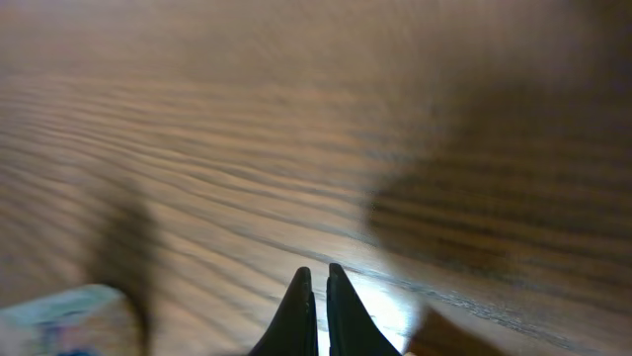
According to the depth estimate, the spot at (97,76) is 197 mm from the camera.
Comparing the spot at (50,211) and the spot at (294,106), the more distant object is the spot at (50,211).
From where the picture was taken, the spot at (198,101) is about 161 mm away.
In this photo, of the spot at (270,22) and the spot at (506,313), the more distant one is the spot at (270,22).
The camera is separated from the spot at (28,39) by 233 mm.
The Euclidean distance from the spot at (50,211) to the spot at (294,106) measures 197 mm.
